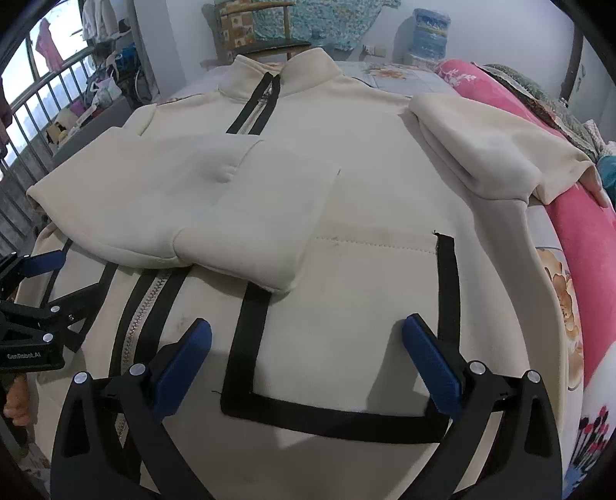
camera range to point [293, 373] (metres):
0.10
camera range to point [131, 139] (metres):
0.22
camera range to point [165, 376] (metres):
0.07
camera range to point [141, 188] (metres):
0.17
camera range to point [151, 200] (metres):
0.16
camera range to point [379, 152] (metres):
0.18
